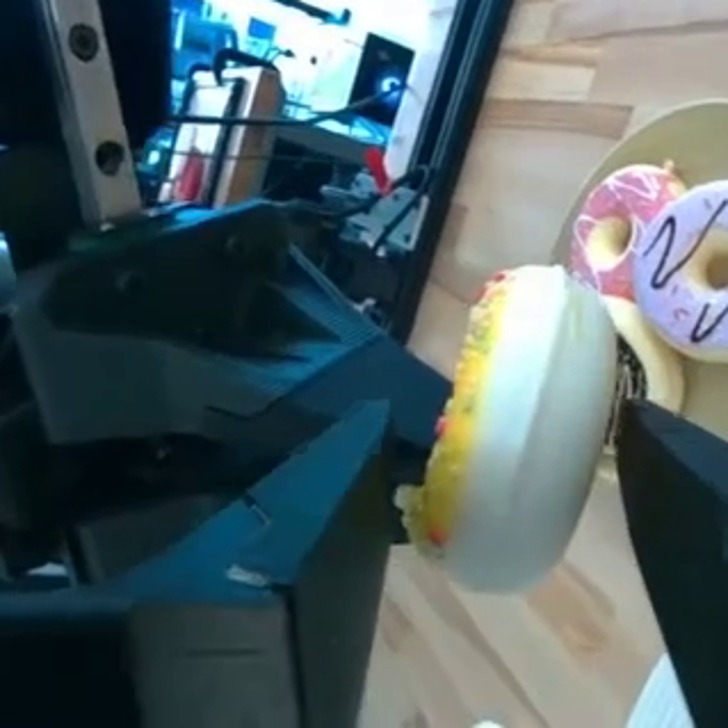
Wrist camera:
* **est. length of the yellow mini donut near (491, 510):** 0.043 m.
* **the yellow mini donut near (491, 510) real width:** 0.021 m.
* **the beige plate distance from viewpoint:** 0.363 m.
